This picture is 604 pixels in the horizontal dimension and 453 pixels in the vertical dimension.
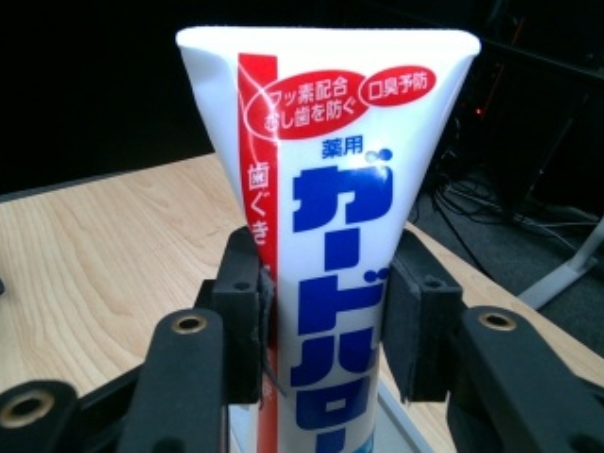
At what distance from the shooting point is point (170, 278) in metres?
0.392

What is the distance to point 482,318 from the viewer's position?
7.1 cm

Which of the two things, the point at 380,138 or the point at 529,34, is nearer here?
the point at 380,138

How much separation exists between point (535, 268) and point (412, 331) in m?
1.756

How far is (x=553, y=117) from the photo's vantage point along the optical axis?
5.210 feet

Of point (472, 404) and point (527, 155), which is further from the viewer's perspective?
point (527, 155)

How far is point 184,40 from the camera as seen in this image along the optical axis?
0.225 feet

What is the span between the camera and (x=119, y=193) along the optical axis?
0.484 metres

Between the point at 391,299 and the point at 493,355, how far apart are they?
26mm

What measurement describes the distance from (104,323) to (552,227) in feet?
6.276

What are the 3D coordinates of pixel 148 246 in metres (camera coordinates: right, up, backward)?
(-0.160, -0.021, -0.421)

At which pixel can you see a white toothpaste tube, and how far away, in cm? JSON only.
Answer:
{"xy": [331, 218], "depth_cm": 7.9}

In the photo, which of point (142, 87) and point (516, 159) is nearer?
point (142, 87)

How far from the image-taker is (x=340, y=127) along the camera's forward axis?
0.238 ft

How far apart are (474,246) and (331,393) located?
1.708 m

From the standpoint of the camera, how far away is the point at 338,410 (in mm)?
95

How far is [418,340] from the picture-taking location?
0.076 m

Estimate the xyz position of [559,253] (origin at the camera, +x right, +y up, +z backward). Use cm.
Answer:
(104.2, -11.1, -169.4)
